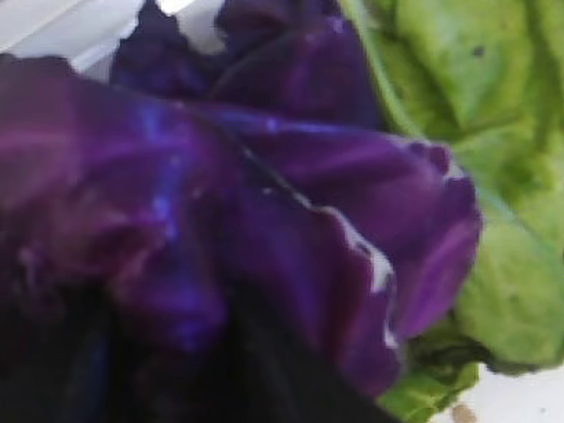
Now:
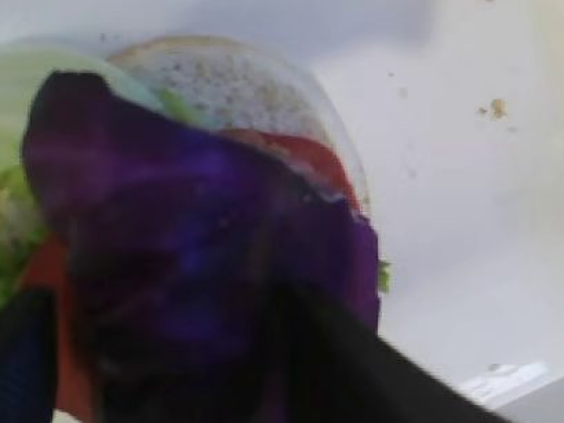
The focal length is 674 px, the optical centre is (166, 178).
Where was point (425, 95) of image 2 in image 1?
out of view
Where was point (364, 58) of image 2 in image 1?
out of view
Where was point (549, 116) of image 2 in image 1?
out of view
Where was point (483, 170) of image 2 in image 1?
out of view
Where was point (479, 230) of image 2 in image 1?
out of view
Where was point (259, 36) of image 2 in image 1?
out of view
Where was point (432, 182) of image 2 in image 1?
out of view
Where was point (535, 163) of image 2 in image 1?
out of view
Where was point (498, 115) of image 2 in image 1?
out of view
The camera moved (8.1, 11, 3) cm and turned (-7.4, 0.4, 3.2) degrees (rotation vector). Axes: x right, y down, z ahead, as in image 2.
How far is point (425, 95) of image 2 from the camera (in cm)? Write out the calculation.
In image 1: out of view, so can't triangulate
Depth: about 17.2 cm
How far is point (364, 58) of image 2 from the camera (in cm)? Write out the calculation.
In image 1: out of view, so can't triangulate
Depth: about 16.6 cm
